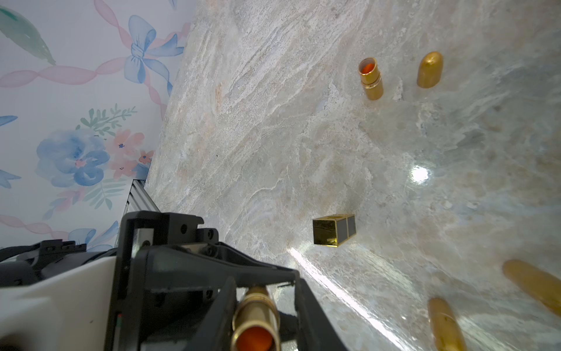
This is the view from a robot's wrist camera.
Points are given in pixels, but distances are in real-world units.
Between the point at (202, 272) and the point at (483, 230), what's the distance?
around 238mm
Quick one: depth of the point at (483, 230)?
around 175mm
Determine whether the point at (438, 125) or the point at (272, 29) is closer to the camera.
the point at (438, 125)
